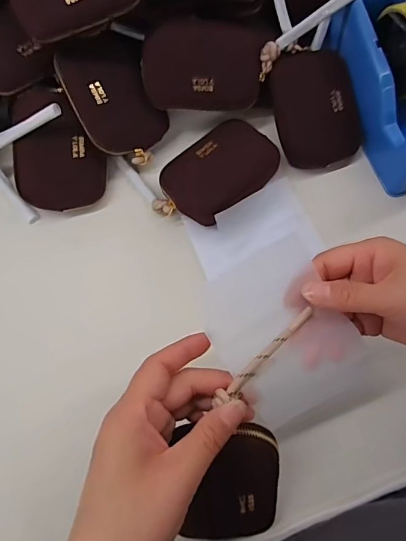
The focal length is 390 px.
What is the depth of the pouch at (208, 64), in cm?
40.0
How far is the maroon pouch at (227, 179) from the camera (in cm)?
40.2
